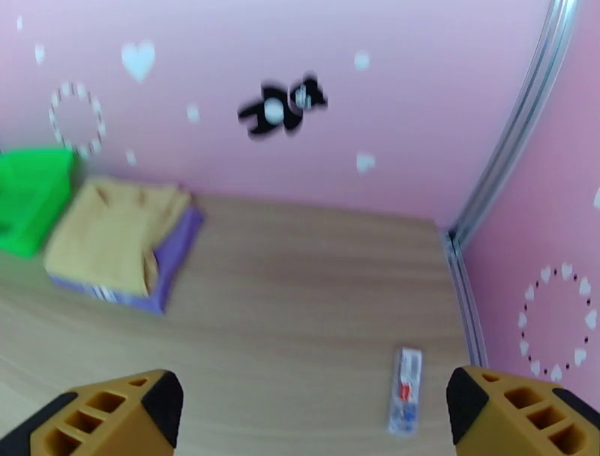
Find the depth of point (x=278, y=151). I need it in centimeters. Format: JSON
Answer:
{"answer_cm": 52.3}
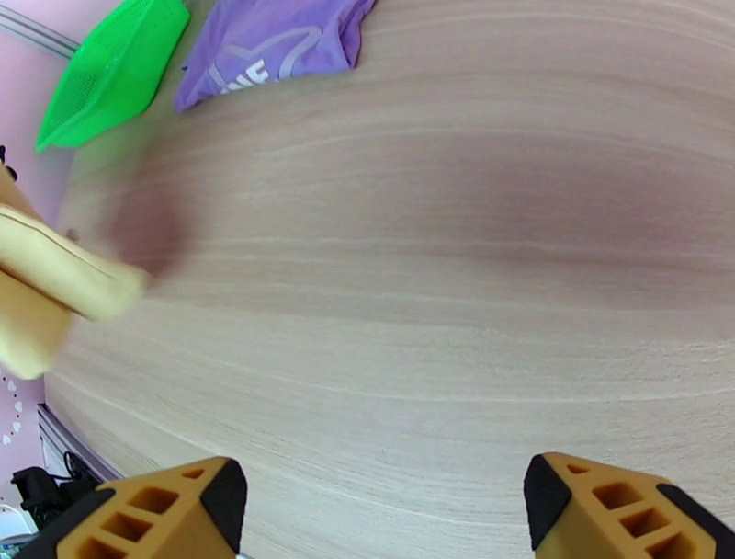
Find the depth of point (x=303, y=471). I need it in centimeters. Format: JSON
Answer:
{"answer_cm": 26.8}
